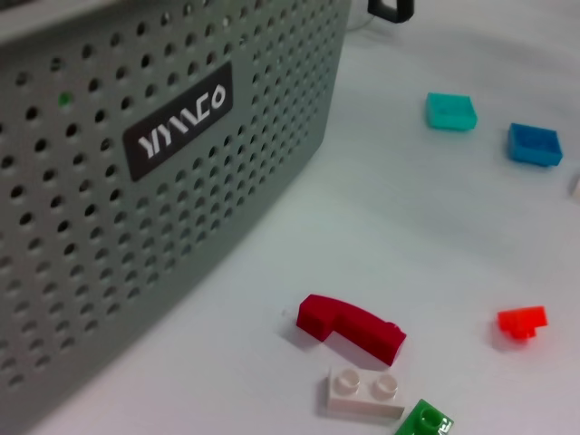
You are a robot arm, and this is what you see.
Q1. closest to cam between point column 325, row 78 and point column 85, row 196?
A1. point column 85, row 196

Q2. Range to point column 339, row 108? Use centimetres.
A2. 41.6

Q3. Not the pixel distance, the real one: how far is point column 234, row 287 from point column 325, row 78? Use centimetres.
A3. 12.7

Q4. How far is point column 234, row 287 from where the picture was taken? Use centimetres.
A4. 27.9

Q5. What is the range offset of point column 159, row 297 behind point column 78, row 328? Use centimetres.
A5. 3.9

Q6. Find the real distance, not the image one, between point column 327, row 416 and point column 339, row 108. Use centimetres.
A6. 24.9

